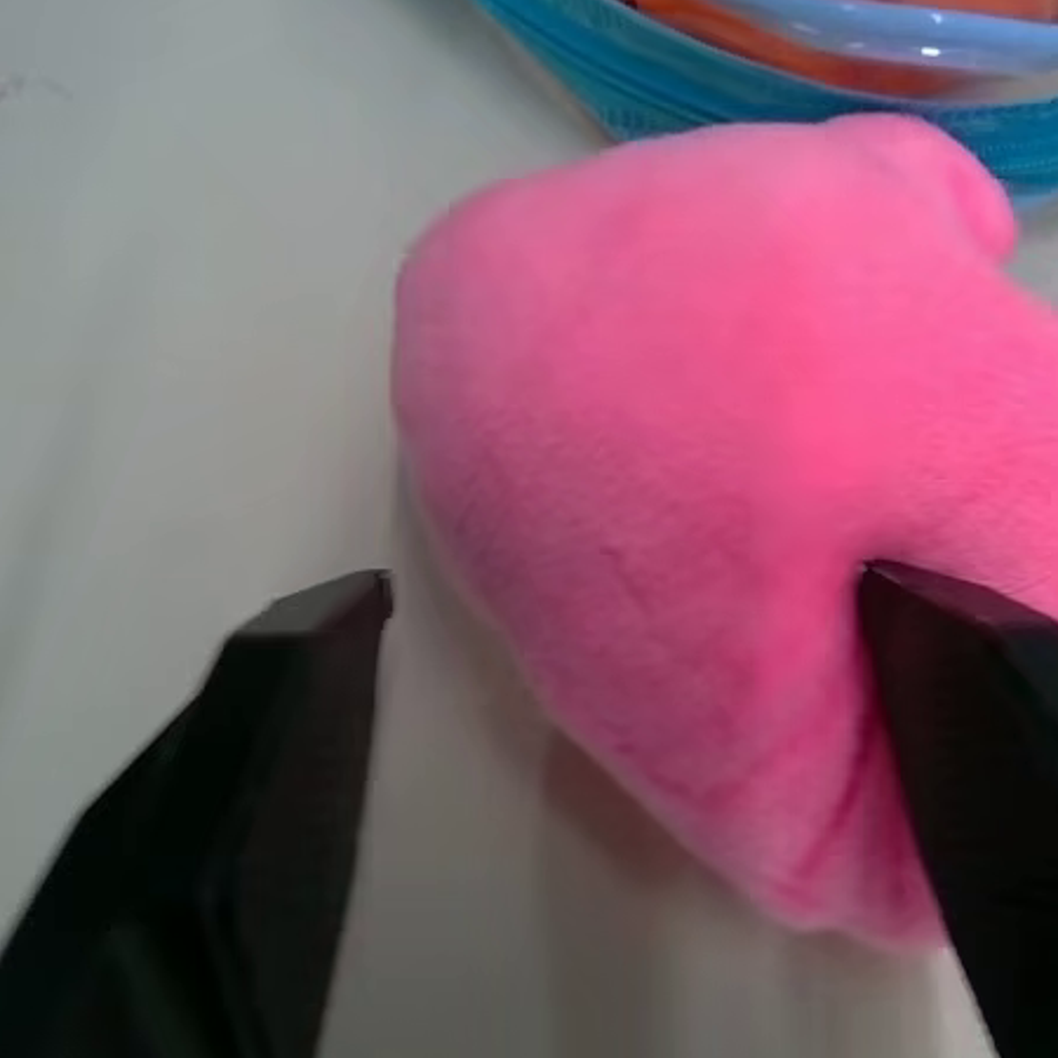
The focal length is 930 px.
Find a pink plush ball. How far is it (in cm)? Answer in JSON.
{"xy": [718, 370], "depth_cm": 8.8}
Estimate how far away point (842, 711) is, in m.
0.091
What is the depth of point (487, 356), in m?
0.090
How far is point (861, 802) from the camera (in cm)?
9.2
